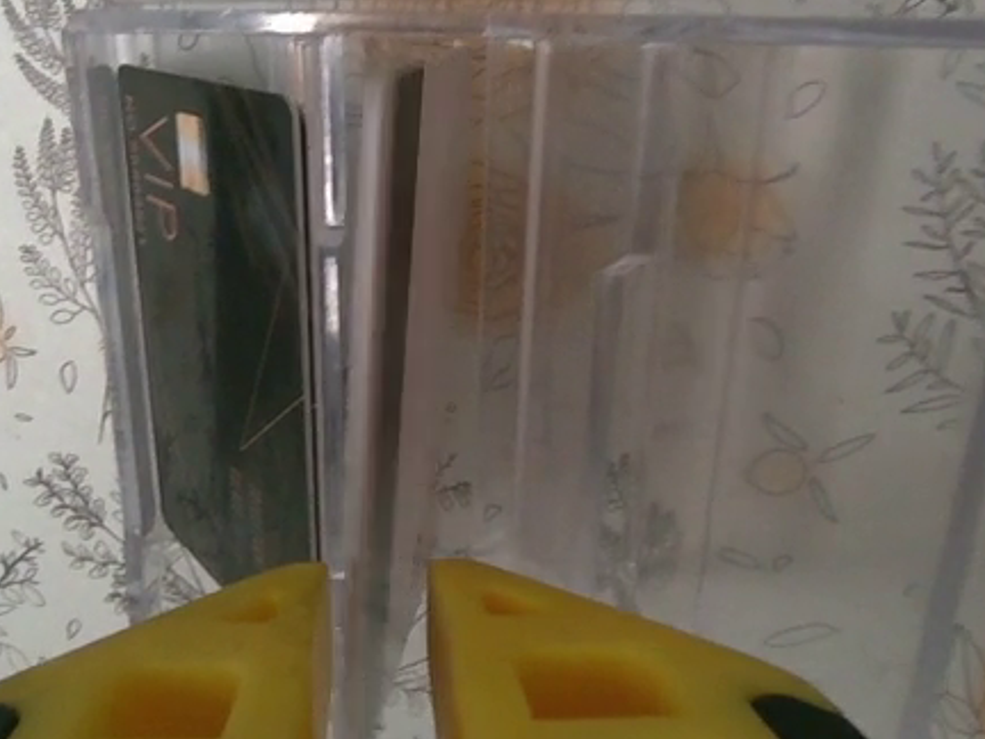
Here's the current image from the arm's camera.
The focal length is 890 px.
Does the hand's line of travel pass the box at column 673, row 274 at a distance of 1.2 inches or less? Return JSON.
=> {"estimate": false}
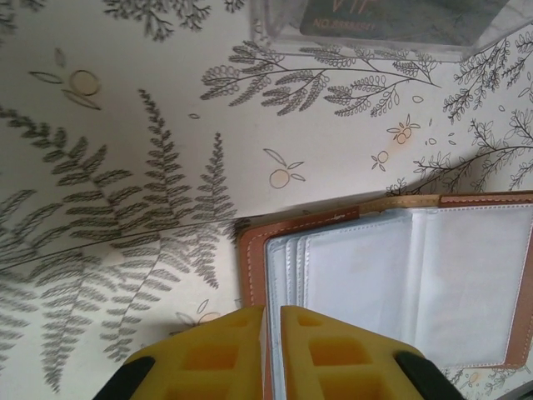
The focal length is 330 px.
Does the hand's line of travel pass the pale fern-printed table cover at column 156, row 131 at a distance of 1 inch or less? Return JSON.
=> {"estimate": false}
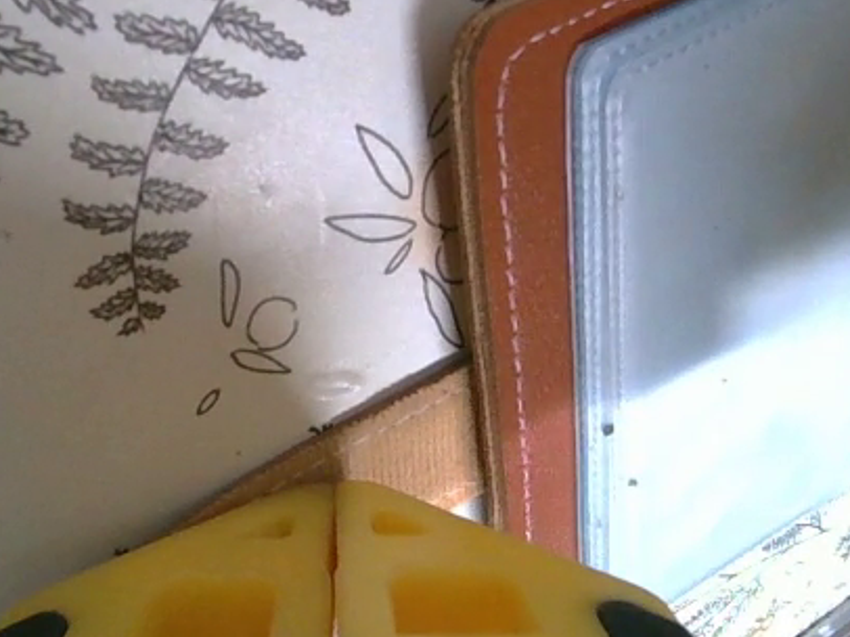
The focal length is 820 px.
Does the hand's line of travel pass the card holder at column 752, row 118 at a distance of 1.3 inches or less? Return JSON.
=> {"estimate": false}
